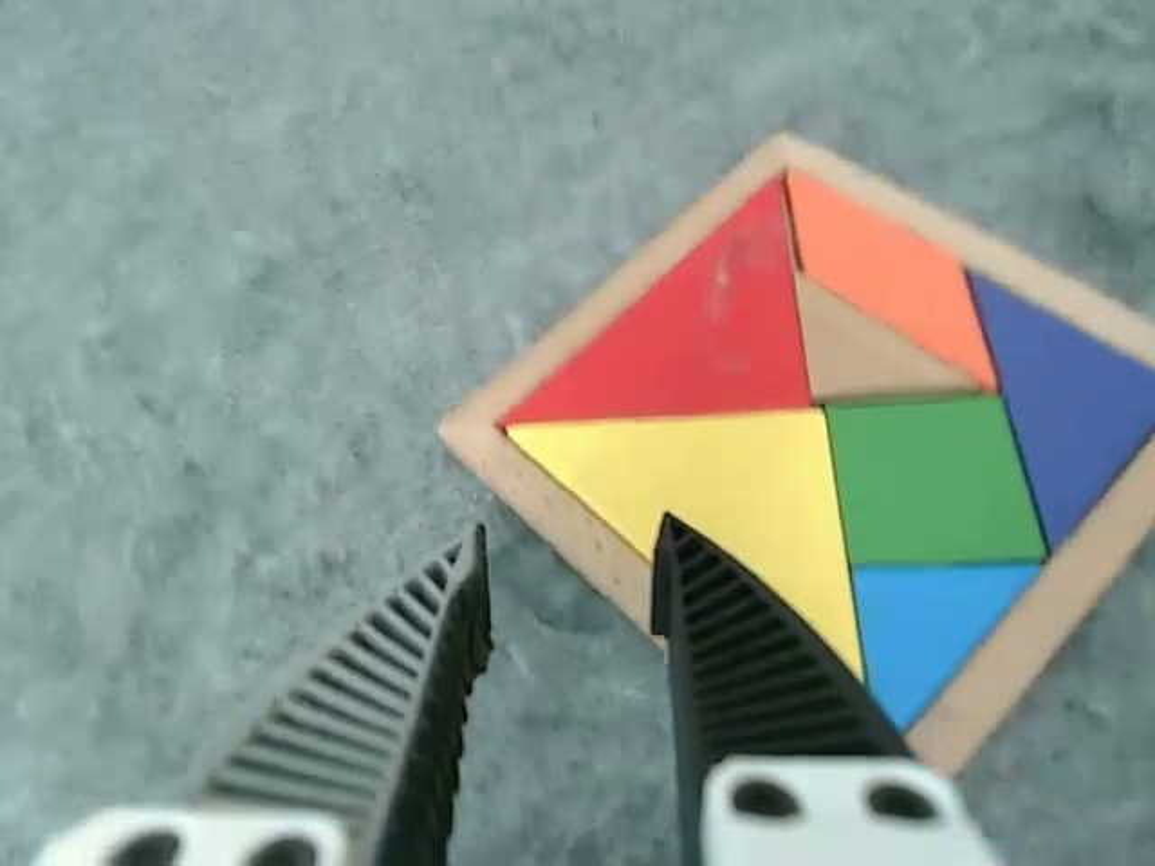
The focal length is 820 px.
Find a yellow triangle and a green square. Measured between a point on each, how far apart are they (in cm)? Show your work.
Yellow triangle: at (722, 489), depth ~ 17.0 cm
Green square: at (930, 477), depth ~ 16.4 cm
Difference across the image ~ 4.0 cm
Depth difference = 17.0 - 16.4 = 0.6 cm
Straight-line distance = sqrt(difference across the image**2 + depth difference**2) = sqrt(4.0**2 + 0.6**2) = 4.0 cm
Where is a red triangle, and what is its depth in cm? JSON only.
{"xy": [695, 332], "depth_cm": 18.9}
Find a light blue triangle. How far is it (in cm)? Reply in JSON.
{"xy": [930, 616], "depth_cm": 15.4}
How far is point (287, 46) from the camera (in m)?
0.258
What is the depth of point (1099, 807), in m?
0.145
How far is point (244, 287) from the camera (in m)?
0.217
